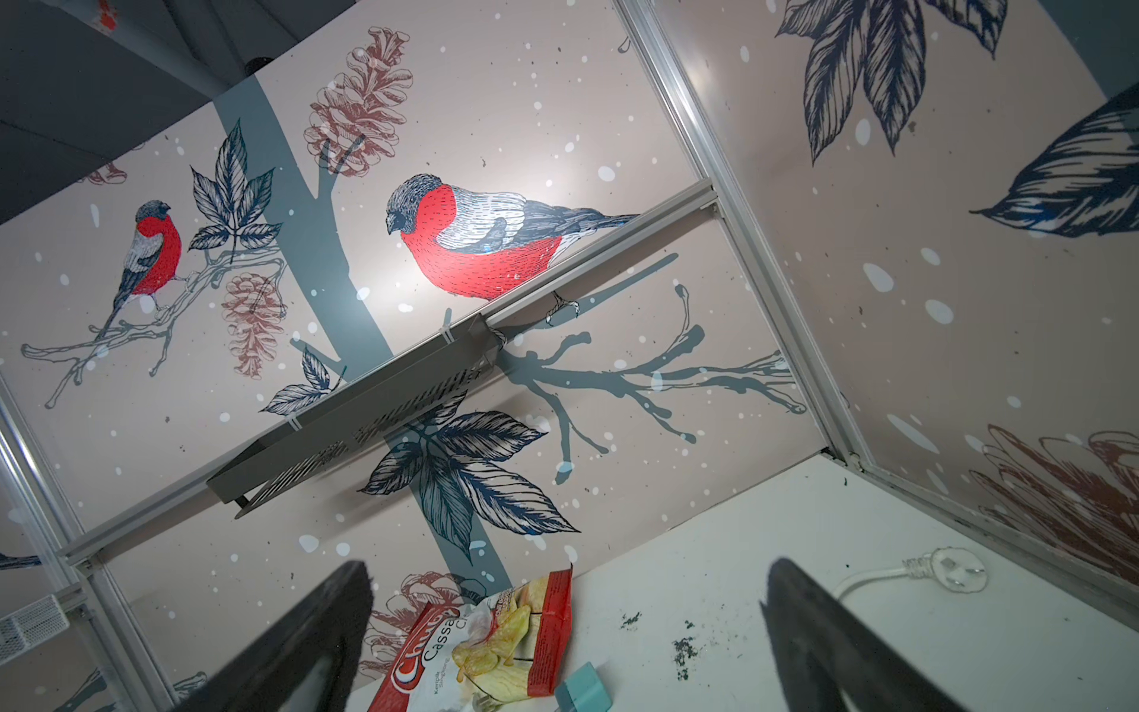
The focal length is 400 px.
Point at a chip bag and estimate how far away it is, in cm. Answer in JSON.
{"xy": [480, 656], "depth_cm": 50.3}
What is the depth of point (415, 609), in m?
0.69
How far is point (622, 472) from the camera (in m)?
0.66
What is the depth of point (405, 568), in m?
0.69
